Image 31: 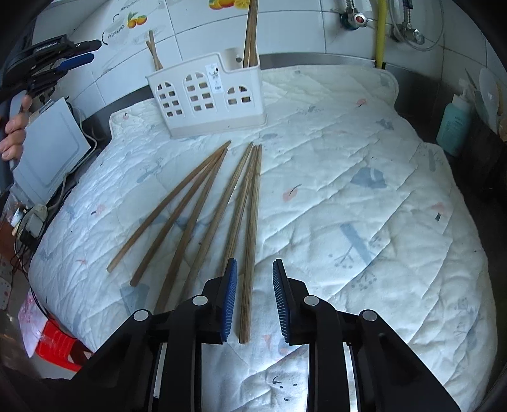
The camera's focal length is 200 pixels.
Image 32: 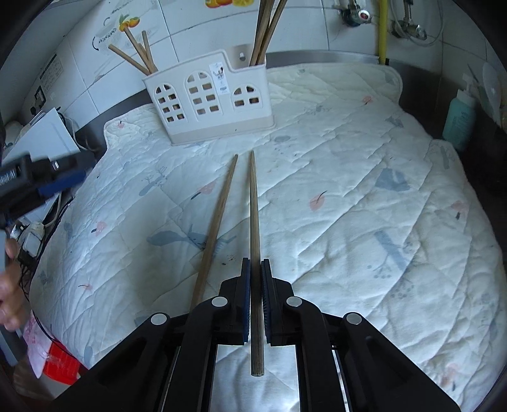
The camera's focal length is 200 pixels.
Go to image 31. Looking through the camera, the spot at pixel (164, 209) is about 21.6 cm away.
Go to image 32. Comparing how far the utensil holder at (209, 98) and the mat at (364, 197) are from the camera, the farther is the utensil holder.
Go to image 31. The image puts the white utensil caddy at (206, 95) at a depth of 26.2 cm.
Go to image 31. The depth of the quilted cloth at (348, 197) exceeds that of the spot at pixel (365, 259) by 4.3 cm.
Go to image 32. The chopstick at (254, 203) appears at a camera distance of 17.4 cm.
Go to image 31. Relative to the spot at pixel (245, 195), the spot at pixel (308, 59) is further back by 9.1 cm.
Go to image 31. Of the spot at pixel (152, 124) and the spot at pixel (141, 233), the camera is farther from the spot at pixel (152, 124).
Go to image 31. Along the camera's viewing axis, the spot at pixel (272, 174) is 22.3 cm out.
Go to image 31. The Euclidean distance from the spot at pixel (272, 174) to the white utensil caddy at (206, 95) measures 17.8 cm.
